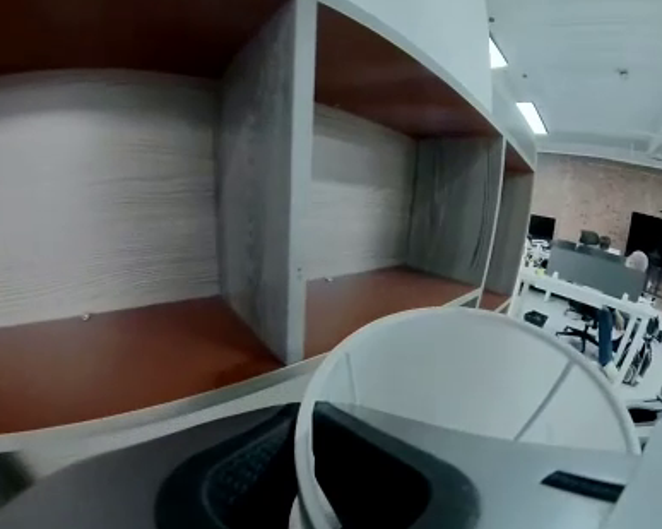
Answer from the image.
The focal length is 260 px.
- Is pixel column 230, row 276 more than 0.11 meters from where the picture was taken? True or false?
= True
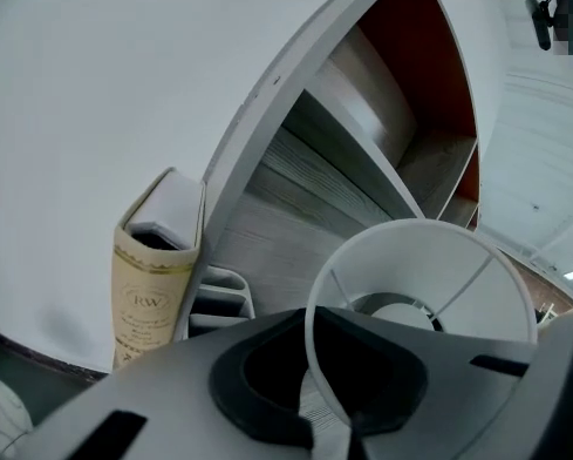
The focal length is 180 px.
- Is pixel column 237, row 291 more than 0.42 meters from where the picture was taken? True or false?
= False
